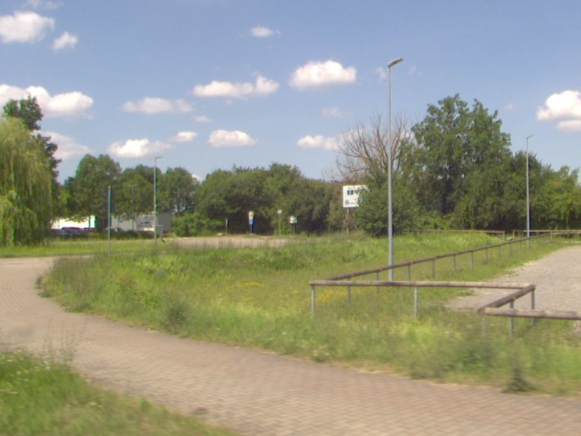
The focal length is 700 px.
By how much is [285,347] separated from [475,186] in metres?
65.3

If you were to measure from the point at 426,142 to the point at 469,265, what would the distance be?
4486 centimetres

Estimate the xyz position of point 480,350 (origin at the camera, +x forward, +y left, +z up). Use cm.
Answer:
(735, -205, -137)

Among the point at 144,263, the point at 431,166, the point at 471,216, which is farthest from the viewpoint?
the point at 431,166

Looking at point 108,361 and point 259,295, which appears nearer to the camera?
point 108,361

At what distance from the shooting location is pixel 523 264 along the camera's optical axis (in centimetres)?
3611

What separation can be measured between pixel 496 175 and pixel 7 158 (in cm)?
4481

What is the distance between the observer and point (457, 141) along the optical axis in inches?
2900

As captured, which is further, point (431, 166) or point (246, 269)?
point (431, 166)

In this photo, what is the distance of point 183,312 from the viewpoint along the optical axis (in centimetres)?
1174

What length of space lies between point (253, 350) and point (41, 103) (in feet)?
265

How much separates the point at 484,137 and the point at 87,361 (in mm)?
70205

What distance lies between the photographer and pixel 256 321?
450 inches

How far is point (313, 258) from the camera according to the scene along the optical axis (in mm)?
35186

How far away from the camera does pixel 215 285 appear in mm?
28860

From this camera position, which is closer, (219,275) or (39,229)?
(219,275)

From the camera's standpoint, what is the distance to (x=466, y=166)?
76057mm

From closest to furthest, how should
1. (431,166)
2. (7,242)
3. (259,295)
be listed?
(259,295)
(7,242)
(431,166)

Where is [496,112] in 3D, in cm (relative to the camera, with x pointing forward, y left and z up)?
(7589, -2294, 1131)

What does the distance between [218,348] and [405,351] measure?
3.17 m

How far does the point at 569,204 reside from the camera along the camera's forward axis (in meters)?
65.4

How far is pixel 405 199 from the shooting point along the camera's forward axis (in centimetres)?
4998

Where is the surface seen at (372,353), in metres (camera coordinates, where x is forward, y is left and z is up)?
(8.58, -1.02, -1.61)
